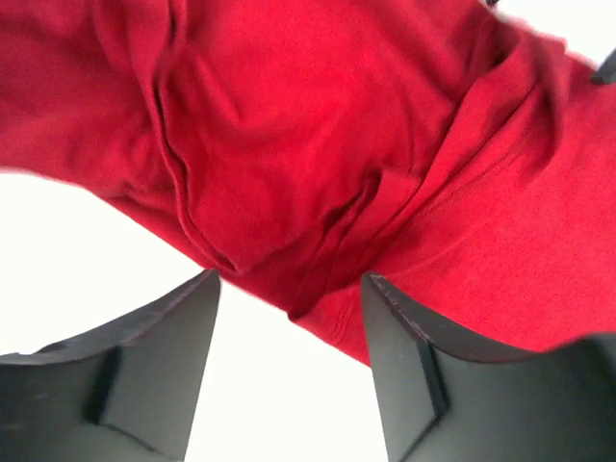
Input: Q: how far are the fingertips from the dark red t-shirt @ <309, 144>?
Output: Approximately 63 millimeters.
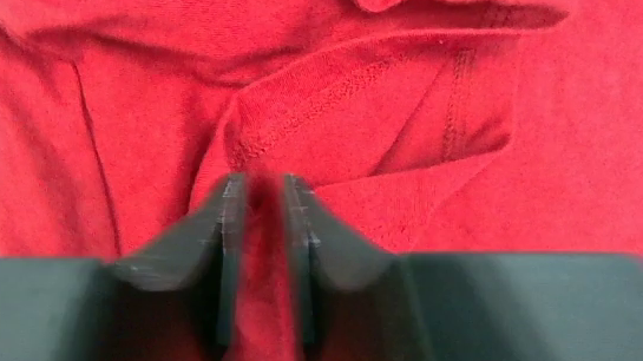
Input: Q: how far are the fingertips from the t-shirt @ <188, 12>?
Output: Approximately 58 millimeters.
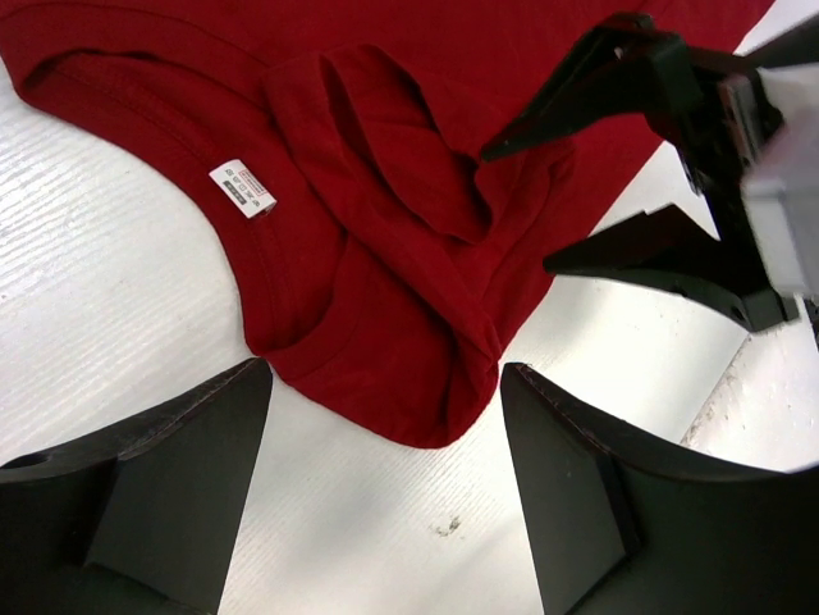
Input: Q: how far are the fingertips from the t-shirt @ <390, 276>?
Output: Approximately 127 millimeters.
